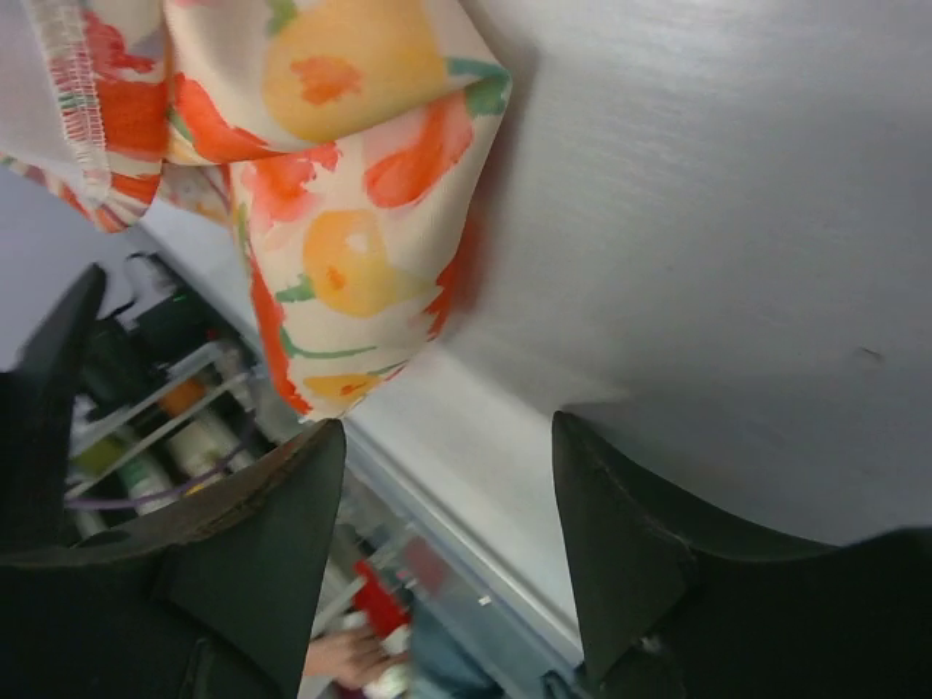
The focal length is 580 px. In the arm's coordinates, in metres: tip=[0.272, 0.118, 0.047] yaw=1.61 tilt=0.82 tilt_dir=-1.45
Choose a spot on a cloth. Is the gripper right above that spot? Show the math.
Cloth: at (325, 127)
Where the gripper would land: (504, 381)
Offset right in the picture ≈ -0.021 m
Offset up in the picture ≈ 0.079 m
Picture right, in the arm's axes = (cos(yaw), sin(yaw)) = (cos(1.61), sin(1.61)) = (-0.039, 0.999)
Picture up, in the arm's axes = (-sin(yaw), cos(yaw)) = (-0.999, -0.039)
Move = offset right × picture right + offset up × picture up = -0.021 × (-0.039, 0.999) + 0.079 × (-0.999, -0.039) = (-0.078, -0.024) m
Goal = tip + move = (0.272, 0.118) + (-0.078, -0.024) = (0.194, 0.094) m
Length of the move = √((-0.078)² + (-0.024)²) = 0.082 m
Lined up (within 0.02 m)? 0.082 ≥ 0.02, so no
